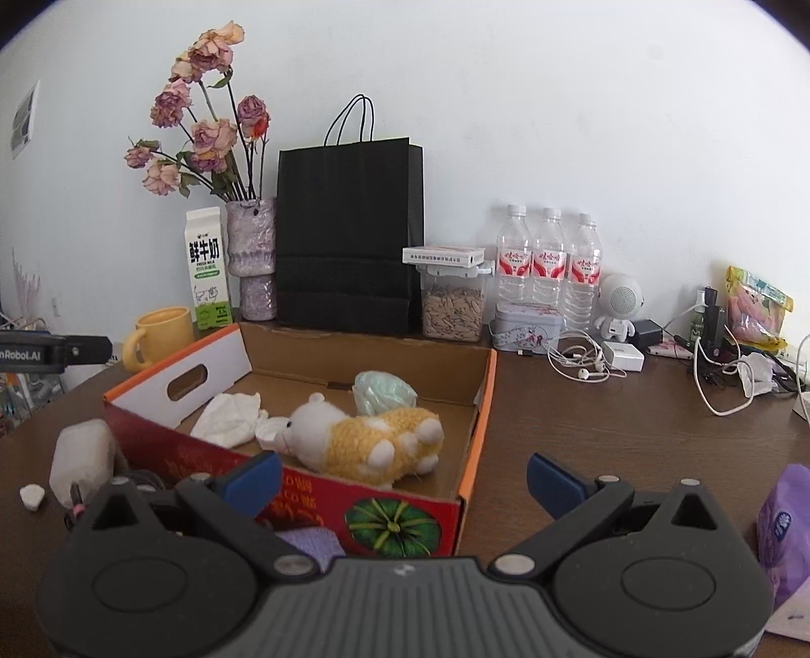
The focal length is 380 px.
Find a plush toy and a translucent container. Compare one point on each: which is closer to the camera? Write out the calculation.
Plush toy: pixel (380, 448), depth ≈ 25.2 cm
Translucent container: pixel (454, 293), depth ≈ 57.4 cm
Depths: 25.2 < 57.4
Closer: plush toy
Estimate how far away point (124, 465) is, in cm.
28.4
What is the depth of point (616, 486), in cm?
8.1
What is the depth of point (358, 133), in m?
0.607
